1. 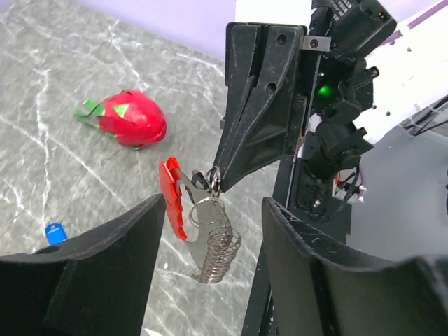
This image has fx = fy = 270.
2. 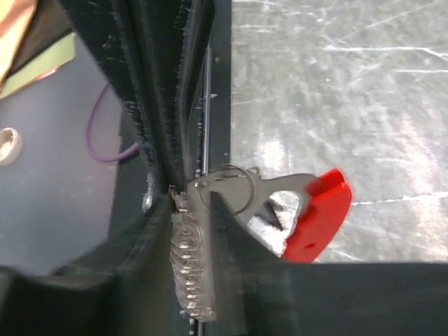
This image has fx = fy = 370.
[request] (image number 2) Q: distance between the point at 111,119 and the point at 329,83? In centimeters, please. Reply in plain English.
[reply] approx 30.3 cm
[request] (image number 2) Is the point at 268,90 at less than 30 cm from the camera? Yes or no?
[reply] No.
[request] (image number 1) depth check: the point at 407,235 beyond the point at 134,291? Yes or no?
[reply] Yes.
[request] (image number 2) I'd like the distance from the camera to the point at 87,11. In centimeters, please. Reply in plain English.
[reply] Roughly 9.4 cm from the viewpoint.
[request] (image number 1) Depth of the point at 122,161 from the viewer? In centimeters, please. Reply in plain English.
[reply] Its depth is about 48.0 cm.
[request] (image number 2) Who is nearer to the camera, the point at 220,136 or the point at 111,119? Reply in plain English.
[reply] the point at 220,136
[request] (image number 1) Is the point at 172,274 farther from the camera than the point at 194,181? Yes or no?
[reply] Yes.
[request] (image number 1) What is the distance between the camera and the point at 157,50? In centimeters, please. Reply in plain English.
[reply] The camera is 66.2 cm from the point at 157,50.
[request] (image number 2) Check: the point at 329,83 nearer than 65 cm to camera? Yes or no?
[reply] Yes.
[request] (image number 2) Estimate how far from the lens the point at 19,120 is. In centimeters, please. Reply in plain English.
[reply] About 61.7 cm from the camera.
